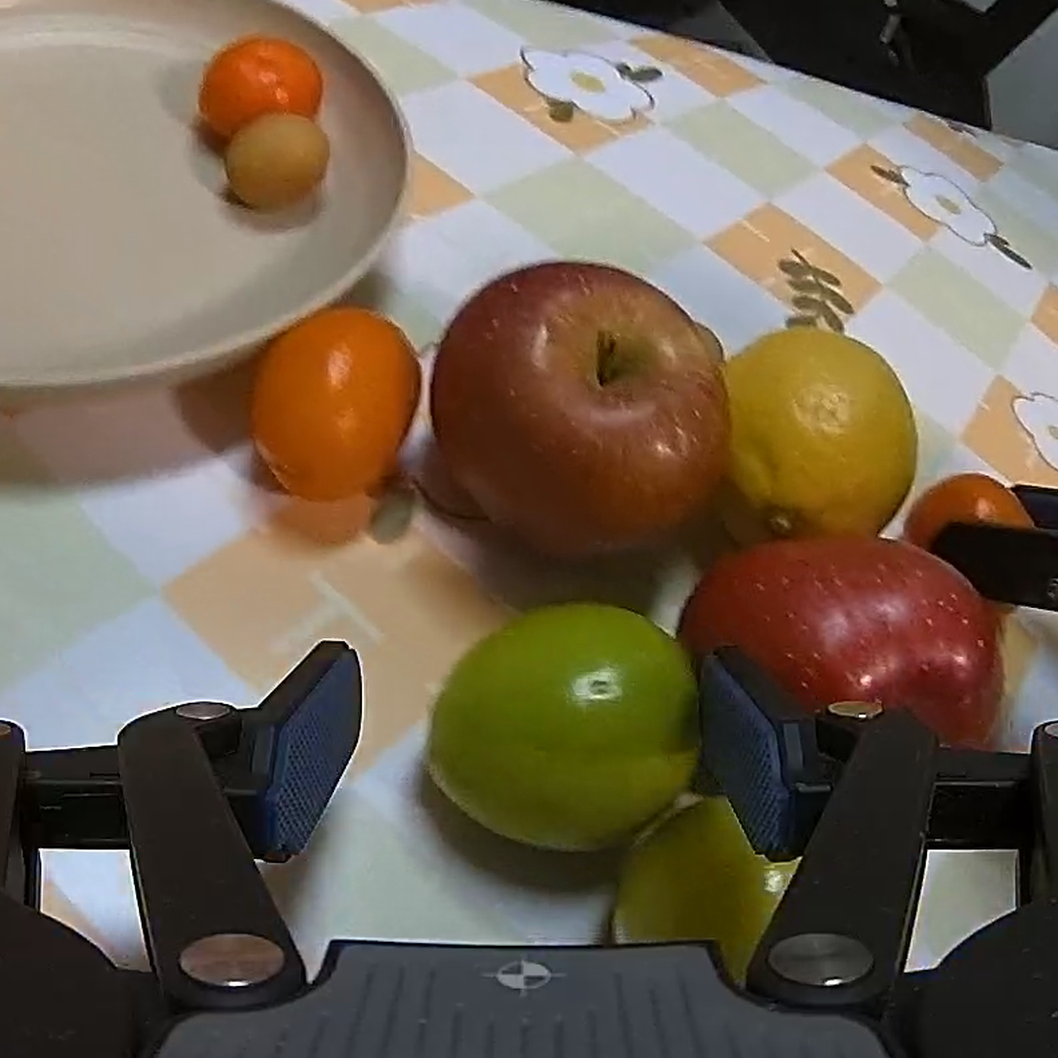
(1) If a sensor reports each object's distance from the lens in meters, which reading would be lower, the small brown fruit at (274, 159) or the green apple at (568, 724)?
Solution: The green apple.
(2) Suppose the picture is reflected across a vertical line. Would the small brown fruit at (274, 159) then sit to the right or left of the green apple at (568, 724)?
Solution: Right.
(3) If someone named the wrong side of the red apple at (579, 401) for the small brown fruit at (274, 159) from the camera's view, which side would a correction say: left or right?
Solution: Left.
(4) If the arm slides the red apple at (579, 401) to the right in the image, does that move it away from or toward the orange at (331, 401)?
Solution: Away from.
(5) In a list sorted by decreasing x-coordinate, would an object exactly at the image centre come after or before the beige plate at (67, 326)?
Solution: Before.
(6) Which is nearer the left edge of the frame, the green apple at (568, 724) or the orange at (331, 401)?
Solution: The orange.
